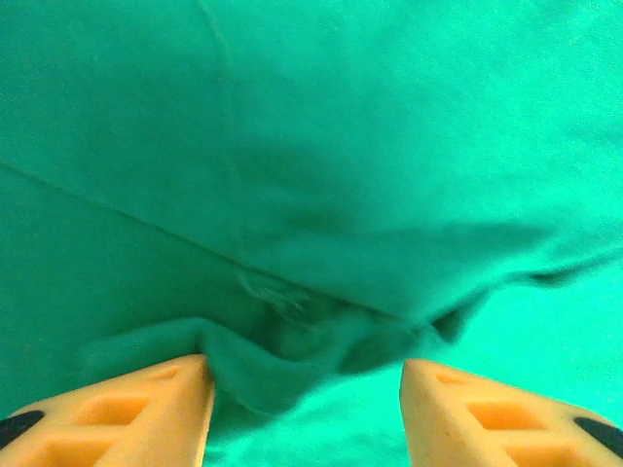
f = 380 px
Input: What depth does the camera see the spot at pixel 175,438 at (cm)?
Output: About 7.1 centimetres from the camera.
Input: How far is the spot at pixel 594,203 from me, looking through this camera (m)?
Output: About 0.122 metres.
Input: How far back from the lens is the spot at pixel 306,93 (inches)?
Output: The spot at pixel 306,93 sits about 3.5 inches away.
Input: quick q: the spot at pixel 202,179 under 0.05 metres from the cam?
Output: No
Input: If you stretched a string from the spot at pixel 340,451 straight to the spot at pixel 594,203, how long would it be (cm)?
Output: Straight line: 11.2 centimetres.
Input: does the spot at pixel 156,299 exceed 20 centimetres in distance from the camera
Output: No
